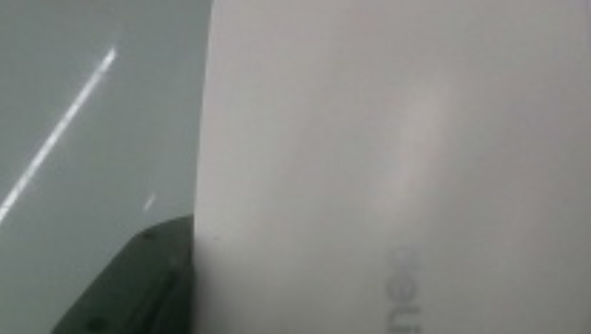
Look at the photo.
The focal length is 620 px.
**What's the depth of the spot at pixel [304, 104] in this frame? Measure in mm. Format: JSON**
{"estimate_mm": 87}

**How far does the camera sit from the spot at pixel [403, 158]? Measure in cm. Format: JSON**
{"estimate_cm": 8.2}

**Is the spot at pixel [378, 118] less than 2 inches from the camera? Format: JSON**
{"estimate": false}

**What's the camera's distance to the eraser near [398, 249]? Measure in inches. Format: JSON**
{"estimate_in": 3.1}

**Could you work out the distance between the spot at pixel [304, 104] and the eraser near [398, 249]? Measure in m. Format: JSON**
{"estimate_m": 0.024}

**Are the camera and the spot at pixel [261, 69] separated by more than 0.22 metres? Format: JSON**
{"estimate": false}

